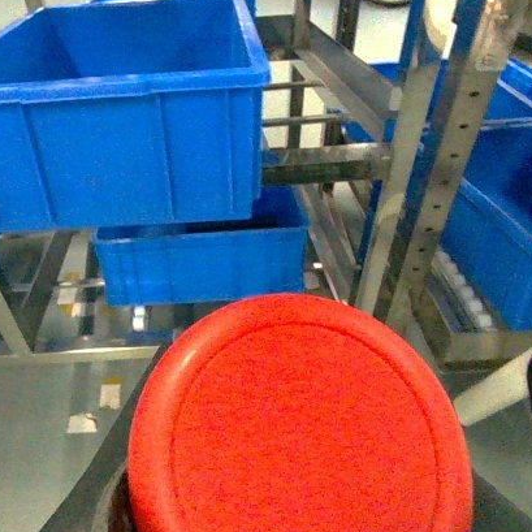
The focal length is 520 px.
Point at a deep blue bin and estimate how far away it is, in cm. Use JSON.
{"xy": [103, 115], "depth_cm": 51.5}
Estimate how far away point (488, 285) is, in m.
0.915
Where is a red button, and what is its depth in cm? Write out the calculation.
Pixel: (299, 420)
Edge pixels: (134, 418), (457, 418)
Apparent size = 457 - 134 = 323 px
Physical size ≈ 4.1 cm
Distance from the camera = focal length · physical size / apparent size = 520 · 4.1 / 323 = 6.6 cm
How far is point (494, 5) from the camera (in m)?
0.614
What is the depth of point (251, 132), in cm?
53.1
